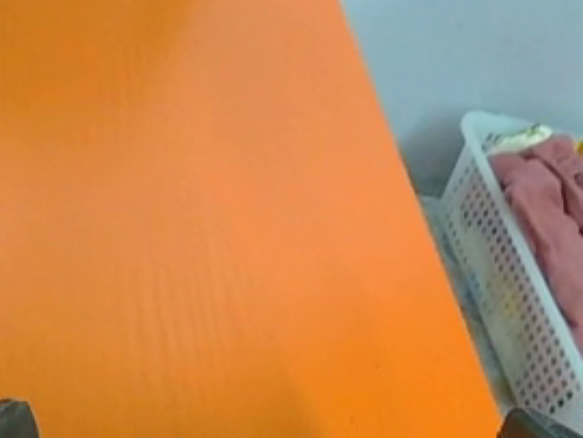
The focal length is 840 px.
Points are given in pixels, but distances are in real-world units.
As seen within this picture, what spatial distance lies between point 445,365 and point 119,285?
0.292 ft

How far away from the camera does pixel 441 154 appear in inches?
35.11

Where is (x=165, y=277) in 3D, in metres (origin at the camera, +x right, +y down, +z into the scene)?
(-0.029, 0.014, 0.195)

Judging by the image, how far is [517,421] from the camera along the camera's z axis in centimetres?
13.5

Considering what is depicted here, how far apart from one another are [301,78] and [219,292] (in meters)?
0.098

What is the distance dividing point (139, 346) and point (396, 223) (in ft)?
0.318

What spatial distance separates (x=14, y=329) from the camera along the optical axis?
168 mm

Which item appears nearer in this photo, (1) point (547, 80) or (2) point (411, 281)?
(2) point (411, 281)

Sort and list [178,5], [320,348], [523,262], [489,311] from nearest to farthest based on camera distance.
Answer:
1. [320,348]
2. [178,5]
3. [523,262]
4. [489,311]

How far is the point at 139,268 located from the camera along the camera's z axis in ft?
0.634

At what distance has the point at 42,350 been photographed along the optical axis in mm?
168

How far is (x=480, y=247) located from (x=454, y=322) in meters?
0.554

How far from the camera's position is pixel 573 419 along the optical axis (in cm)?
65.4

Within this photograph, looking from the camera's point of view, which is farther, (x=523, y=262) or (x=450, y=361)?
(x=523, y=262)

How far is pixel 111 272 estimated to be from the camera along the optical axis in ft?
0.619

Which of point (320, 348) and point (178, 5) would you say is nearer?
point (320, 348)

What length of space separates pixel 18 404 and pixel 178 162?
9.3 cm

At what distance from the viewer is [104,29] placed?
0.800ft

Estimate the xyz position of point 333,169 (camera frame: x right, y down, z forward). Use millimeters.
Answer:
(12, -14, 251)

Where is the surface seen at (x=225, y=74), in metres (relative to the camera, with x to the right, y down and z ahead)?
(-0.020, -0.042, 0.256)

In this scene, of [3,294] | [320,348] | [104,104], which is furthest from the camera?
[104,104]

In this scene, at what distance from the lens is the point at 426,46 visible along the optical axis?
76.8 cm
